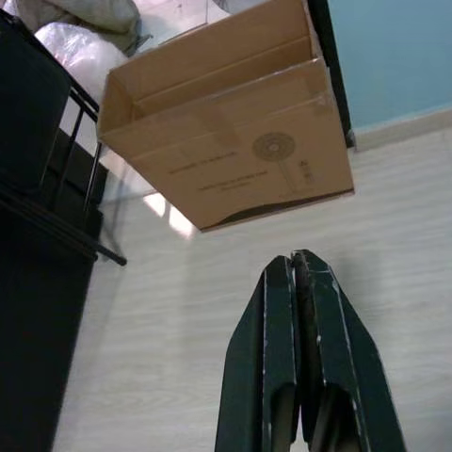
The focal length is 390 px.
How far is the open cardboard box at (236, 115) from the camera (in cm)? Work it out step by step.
True size ≈ 44.5 cm
Edge pixels: (110, 148), (333, 90)
Size in the image = √((333 − 110)² + (148 − 90)²) = 230 px
Distance = focal length × true size ÷ size in the image = 390 × 44.5 ÷ 230 = 75.5 cm
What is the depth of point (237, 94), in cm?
65.6
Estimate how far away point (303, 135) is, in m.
0.74
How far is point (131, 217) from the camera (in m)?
1.19
